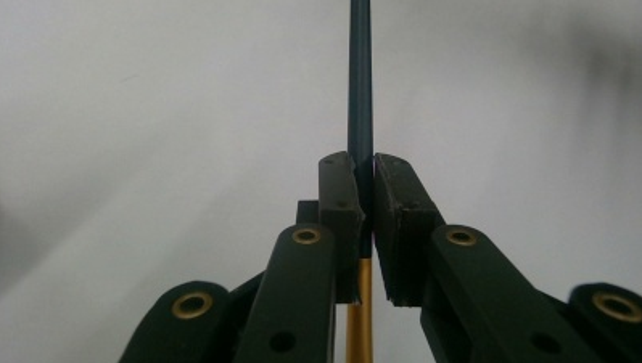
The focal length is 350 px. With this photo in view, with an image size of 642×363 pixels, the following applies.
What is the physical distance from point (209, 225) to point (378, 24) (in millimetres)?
207

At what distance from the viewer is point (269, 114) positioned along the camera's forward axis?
0.697 ft

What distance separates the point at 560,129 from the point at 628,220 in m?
0.072

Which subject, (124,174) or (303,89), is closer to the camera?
(124,174)

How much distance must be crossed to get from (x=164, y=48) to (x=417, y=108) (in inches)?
6.76

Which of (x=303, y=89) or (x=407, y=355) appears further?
(x=303, y=89)

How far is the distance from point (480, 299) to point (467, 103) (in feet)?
0.704

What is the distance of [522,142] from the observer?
0.230 metres

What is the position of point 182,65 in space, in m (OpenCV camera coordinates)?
(-0.089, -0.075, 0.225)

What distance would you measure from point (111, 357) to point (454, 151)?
0.667ft

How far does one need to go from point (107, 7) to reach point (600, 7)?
1.439 ft

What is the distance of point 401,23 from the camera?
28.2 cm

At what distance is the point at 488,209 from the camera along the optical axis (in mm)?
197

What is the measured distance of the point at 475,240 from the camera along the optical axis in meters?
0.071

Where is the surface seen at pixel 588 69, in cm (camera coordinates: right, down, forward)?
(22.1, -9.3, 28.2)

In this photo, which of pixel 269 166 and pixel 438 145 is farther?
pixel 438 145

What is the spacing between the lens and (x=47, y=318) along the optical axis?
0.140 metres

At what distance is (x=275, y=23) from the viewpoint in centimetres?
26.0

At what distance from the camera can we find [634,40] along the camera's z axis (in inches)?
12.33

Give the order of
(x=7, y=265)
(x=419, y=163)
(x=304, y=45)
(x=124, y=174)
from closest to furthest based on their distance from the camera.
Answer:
1. (x=7, y=265)
2. (x=124, y=174)
3. (x=419, y=163)
4. (x=304, y=45)

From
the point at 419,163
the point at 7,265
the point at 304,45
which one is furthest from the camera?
the point at 304,45

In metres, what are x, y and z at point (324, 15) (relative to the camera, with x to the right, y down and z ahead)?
(0.003, -0.131, 0.273)

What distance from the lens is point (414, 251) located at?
0.079 metres
